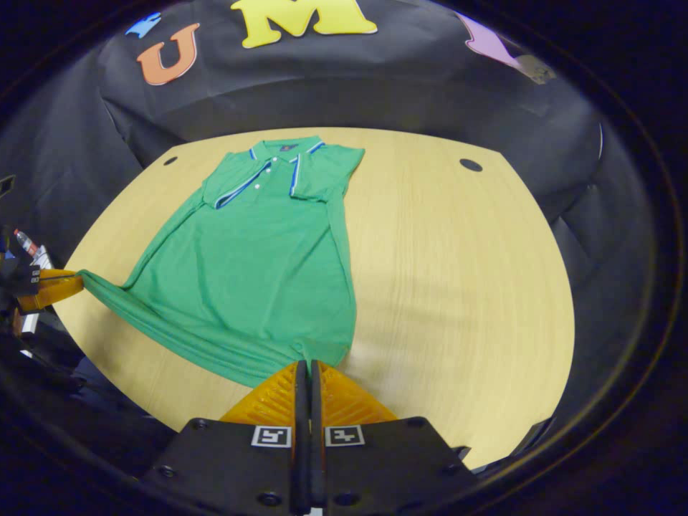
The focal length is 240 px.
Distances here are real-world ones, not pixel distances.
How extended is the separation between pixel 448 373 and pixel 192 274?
346mm

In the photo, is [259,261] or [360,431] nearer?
[360,431]

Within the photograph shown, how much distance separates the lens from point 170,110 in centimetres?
45.3

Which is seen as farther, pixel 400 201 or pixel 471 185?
pixel 471 185

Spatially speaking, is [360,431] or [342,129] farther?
[342,129]

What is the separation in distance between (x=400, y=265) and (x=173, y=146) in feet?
3.15

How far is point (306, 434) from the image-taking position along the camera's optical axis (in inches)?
2.47

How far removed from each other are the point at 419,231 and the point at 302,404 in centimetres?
27.8

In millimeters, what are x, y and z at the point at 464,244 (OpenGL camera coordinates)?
(169, 23, -290)

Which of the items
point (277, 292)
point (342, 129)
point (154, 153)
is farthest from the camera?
point (154, 153)

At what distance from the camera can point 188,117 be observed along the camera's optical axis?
0.50m

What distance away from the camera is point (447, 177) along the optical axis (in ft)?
1.28

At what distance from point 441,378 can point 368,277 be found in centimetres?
15.2

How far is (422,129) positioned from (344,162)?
308 millimetres

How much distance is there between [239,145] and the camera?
1.715ft

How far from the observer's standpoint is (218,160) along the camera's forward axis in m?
0.48

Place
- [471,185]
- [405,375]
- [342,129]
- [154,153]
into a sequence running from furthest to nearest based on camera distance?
1. [154,153]
2. [342,129]
3. [471,185]
4. [405,375]

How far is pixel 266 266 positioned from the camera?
0.899 feet

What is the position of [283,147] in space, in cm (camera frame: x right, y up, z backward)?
(-13.4, 30.4, -47.9)

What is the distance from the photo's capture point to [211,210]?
0.35 m

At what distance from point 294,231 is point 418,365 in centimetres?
24.4

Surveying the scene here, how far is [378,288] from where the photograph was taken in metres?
0.25

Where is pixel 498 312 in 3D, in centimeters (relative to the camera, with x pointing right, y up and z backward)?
(19.2, -7.1, -22.7)
